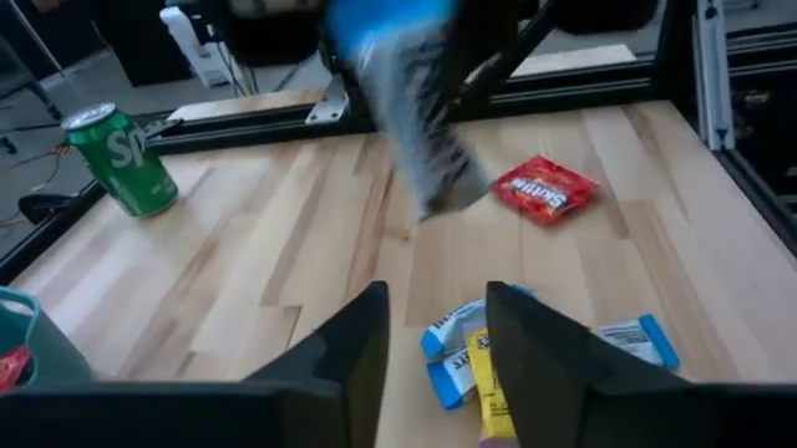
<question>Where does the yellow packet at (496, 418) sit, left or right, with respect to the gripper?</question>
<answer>Relative to the end effector, the yellow packet at (496, 418) falls on the right.</answer>
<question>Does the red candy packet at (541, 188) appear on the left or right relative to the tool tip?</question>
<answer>The red candy packet at (541, 188) is positioned to the gripper's right.</answer>
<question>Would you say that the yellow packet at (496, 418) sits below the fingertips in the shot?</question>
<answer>Yes.</answer>
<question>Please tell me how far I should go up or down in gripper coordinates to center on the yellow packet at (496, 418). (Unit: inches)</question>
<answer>In the end effector's frame, the vertical correction needed to align with the yellow packet at (496, 418) is 4.6in down.</answer>
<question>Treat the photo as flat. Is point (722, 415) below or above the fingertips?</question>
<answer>Point (722, 415) appears below the fingertips in the photo.</answer>
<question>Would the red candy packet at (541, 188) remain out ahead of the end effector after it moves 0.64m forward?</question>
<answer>no</answer>
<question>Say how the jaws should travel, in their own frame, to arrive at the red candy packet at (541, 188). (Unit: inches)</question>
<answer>The fingertips will meet the red candy packet at (541, 188) after a gripper-frame move of 4.6in to the right, 1.5in down and 10.4in forward.</answer>
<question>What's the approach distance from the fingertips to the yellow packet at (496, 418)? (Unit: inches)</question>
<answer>The approach-axis offset between the TCP and the yellow packet at (496, 418) is 2.9in.</answer>
